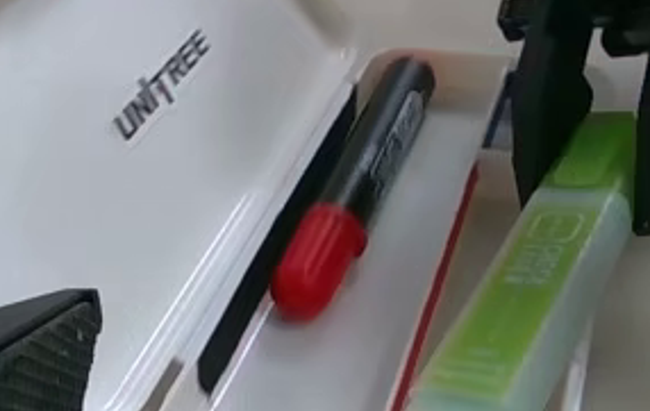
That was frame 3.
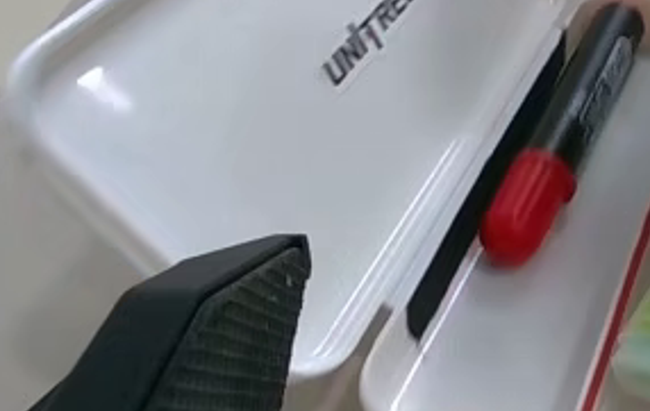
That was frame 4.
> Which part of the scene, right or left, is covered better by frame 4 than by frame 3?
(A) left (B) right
A
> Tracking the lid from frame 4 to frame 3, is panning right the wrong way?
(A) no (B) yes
B
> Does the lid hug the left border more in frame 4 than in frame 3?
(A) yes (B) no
B
